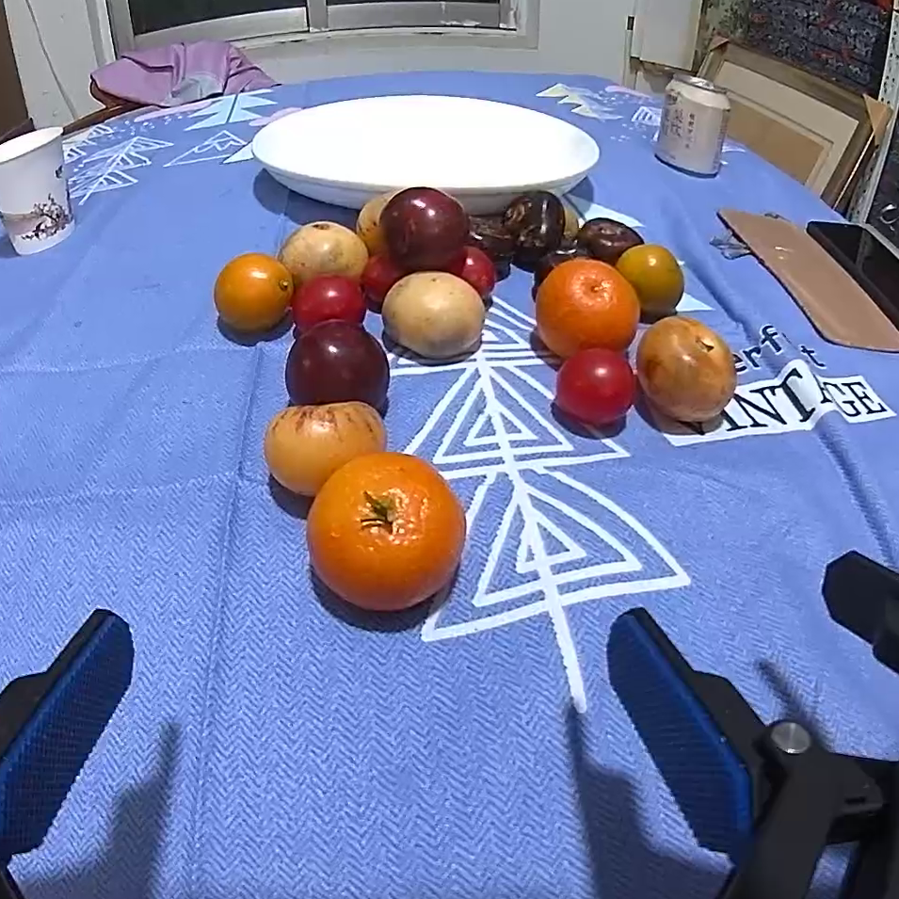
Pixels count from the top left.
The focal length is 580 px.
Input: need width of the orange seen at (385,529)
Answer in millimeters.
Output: Looks like 44 mm.
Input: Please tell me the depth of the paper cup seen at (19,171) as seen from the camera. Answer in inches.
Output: That's 12.5 in.
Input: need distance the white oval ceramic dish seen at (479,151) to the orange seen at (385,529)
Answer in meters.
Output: Approximately 0.399 m.
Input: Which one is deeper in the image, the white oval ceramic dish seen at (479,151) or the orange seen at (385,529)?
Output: The farther one is the white oval ceramic dish.
